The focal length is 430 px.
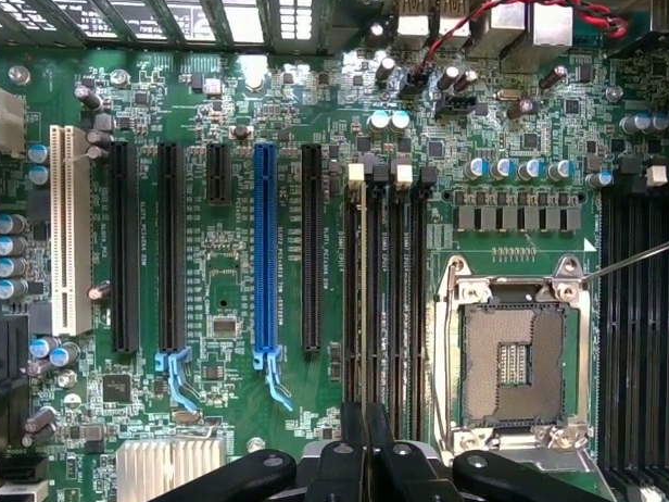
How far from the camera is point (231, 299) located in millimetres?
194

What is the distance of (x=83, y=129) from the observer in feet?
0.609

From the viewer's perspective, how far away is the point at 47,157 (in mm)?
178

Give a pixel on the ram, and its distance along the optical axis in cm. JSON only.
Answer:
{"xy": [365, 293], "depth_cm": 18.9}

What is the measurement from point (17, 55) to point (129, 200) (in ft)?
0.261

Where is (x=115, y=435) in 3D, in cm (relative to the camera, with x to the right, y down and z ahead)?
(-9.9, 8.3, 19.0)

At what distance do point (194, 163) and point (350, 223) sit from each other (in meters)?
0.075

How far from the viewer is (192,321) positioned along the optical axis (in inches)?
7.56

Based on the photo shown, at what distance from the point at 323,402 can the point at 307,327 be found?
3.7cm

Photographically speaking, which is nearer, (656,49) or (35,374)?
(35,374)

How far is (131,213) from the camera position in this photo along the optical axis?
0.186 metres

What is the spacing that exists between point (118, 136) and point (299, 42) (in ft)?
0.294

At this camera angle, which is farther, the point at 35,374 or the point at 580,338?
the point at 580,338

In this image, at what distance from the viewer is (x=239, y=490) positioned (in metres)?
0.082

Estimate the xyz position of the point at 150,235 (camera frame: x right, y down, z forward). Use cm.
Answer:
(-8.2, -0.7, 19.0)

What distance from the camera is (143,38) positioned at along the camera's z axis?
18.1 centimetres

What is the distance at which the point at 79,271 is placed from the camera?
0.178 metres

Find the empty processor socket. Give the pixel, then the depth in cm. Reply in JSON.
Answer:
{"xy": [512, 364], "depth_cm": 20.3}
